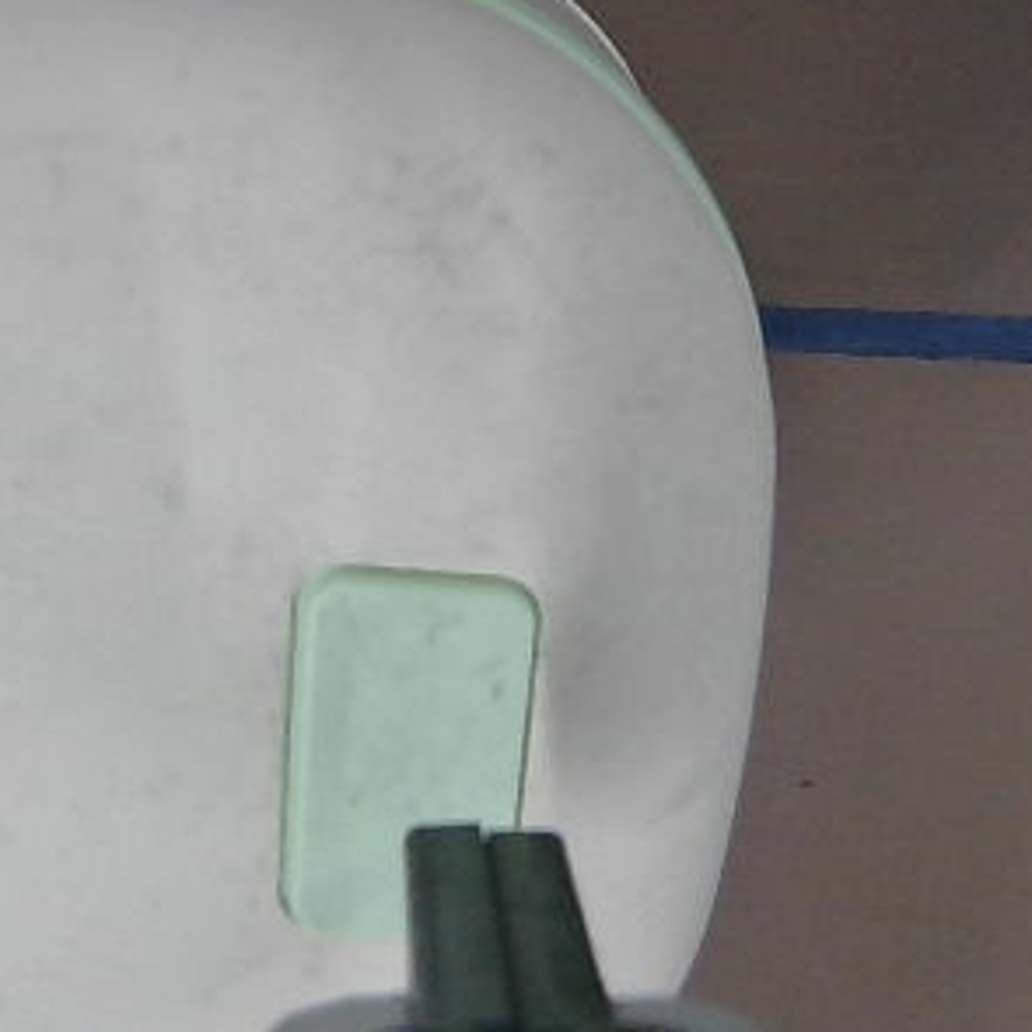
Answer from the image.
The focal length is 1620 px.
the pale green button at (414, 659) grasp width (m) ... 0.025
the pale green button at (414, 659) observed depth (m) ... 0.169
